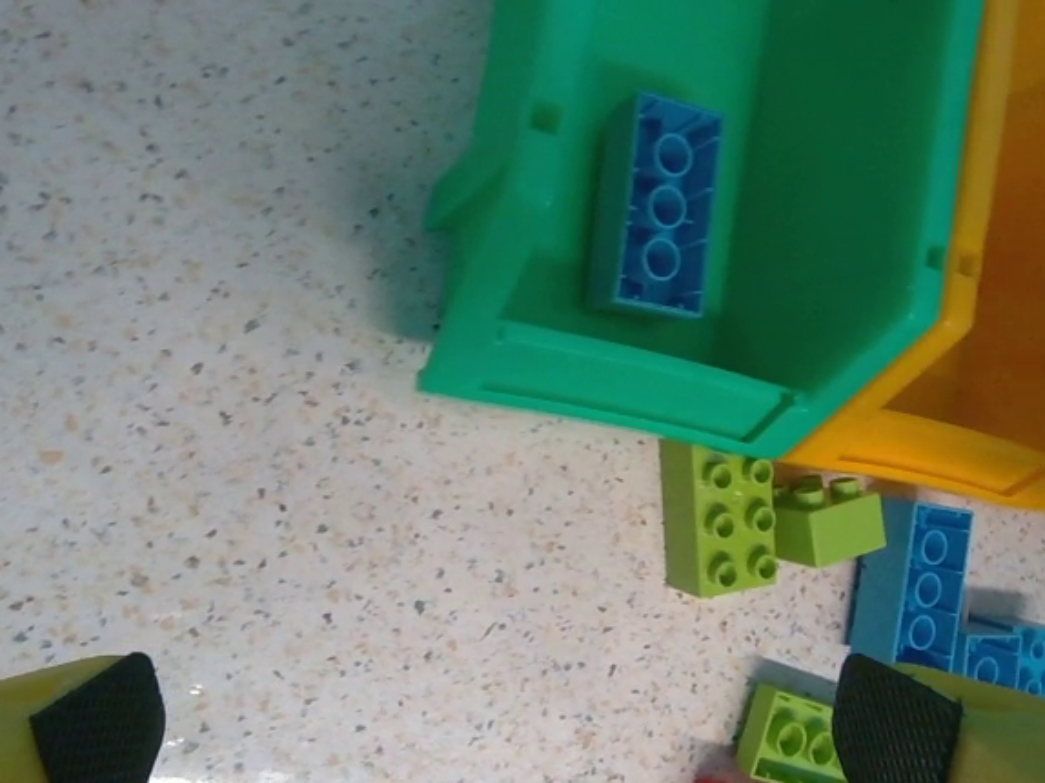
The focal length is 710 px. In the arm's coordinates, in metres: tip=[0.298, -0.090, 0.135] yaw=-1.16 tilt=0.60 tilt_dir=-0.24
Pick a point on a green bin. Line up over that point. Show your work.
Green bin: at (816, 219)
Where the gripper would land: (339, 550)
Offset right in the image ≈ 0.139 m
Offset up in the image ≈ 0.101 m
Image right, in the arm's axes = (cos(yaw), sin(yaw)) = (cos(-1.16), sin(-1.16)) = (0.399, -0.917)
Image up, in the arm's axes = (-sin(yaw), cos(yaw)) = (0.917, 0.399)
Move = offset right × image right + offset up × image up = 0.139 × (0.399, -0.917) + 0.101 × (0.917, 0.399) = (0.148, -0.087) m
Target = tip + move = (0.298, -0.090) + (0.148, -0.087) = (0.446, -0.177) m
Length of the move = √(0.148² + (-0.087)²) = 0.172 m
Lined up already (within 0.02 m)? 0.172 ≥ 0.02, so no
